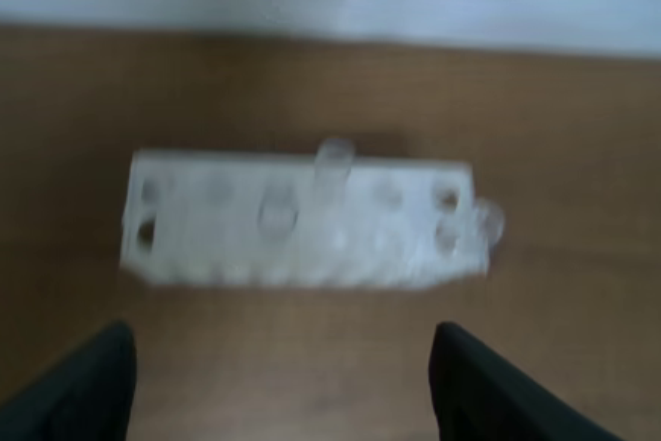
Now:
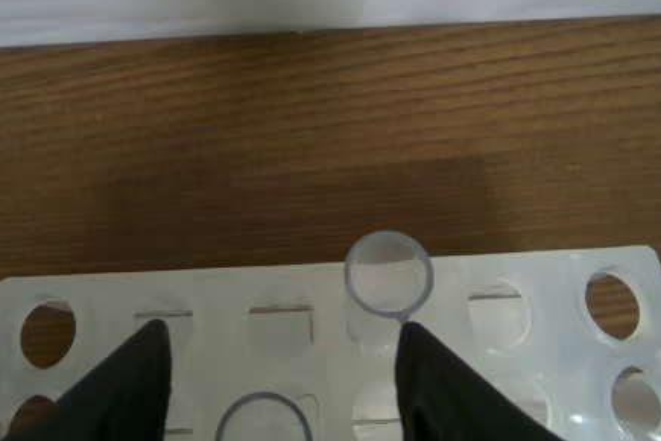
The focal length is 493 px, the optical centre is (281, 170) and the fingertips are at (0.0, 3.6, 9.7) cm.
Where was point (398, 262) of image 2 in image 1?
[340, 158]
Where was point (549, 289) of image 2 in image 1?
[416, 189]
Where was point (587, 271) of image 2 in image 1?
[436, 182]
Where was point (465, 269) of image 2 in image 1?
[375, 175]
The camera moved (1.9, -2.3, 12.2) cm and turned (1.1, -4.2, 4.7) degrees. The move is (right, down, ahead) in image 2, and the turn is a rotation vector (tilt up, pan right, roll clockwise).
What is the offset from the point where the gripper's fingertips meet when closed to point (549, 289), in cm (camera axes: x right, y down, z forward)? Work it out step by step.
Match in image 1: (416, 189)
Lens distortion: small
With the camera's turn undone = (416, 189) rotated by (-1.1, 4.2, -4.7) degrees = (457, 186)
Parallax in y = 186 - 289 = -103 px
Pixels from centre = 186 - 170 = 16 px
Depth = (focal length · move down - pixels from centre · move ahead) / parallax = (493 · (-2.3) - 16 · 12.2) / (-103) = (-1133.9 - 195.2) / (-103) = -1329.1 / (-103) = 12.9 cm
Right of the camera = (x - centre x) · depth / focal length = (549 - 281) · 12.9 / 493 = 7.0 cm
Down from the camera = (y - centre y) · depth / focal length = (289 - 170) · 12.9 / 493 = 3.1 cm
From the fingertips = (right, down, depth) - fingertips = (7.0, 3.1, 12.9) - (0.0, 3.6, 9.7) = (7.0, -0.5, 3.2) cm
Would closing now pinch that exact spot? no
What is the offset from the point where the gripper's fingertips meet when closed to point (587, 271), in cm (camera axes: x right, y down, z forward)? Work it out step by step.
Match in image 1: (436, 182)
Lens distortion: small
With the camera's turn undone = (436, 182) rotated by (-1.1, 4.2, -4.7) degrees = (478, 177)
Parallax in x = 478 - 587 = -109 px
Pixels from centre = 478 - 281 = 197 px
Depth = (focal length · move right - pixels from centre · move ahead) / parallax = (493 · 1.9 - 197 · 12.2) / (-109) = (936.7 - 2403.4) / (-109) = -1466.7 / (-109) = 13.5 cm
Right of the camera = (x - centre x) · depth / focal length = (587 - 281) · 13.5 / 493 = 8.4 cm
Down from the camera = (y - centre y) · depth / focal length = (271 - 170) · 13.5 / 493 = 2.8 cm
From the fingertips = (right, down, depth) - fingertips = (8.4, 2.8, 13.5) - (0.0, 3.6, 9.7) = (8.4, -0.8, 3.8) cm
Would closing now pinch that exact spot? no
